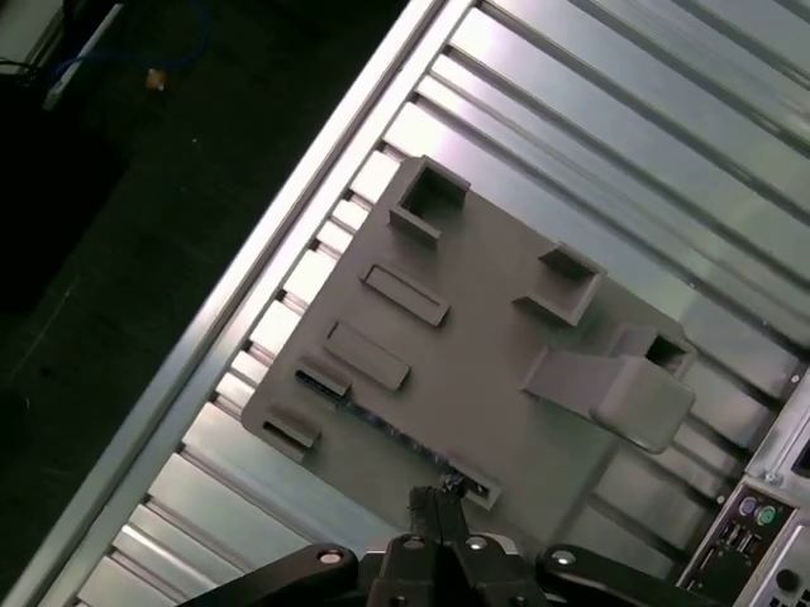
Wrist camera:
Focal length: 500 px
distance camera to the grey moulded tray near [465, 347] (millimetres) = 321
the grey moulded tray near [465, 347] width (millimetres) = 213
